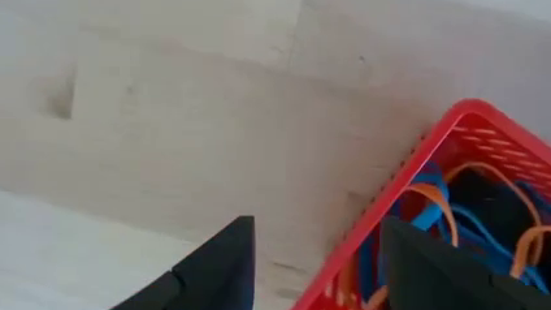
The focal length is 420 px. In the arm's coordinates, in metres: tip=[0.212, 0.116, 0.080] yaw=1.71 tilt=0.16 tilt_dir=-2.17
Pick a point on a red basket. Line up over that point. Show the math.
Red basket: at (481, 120)
Where the gripper would land: (329, 152)
Offset right in the image ≈ 0.050 m
Offset up in the image ≈ 0.024 m
Image right, in the arm's axes = (cos(yaw), sin(yaw)) = (cos(1.71), sin(1.71)) = (-0.139, 0.990)
Image up, in the arm's axes = (-sin(yaw), cos(yaw)) = (-0.990, -0.139)
Move = offset right × image right + offset up × image up = 0.050 × (-0.139, 0.990) + 0.024 × (-0.990, -0.139) = (-0.031, 0.046) m
Target = tip + move = (0.212, 0.116) + (-0.031, 0.046) = (0.181, 0.162) m
Length of the move = √((-0.031)² + 0.046²) = 0.055 m
Lined up already (within 0.02 m)? 0.055 ≥ 0.02, so no
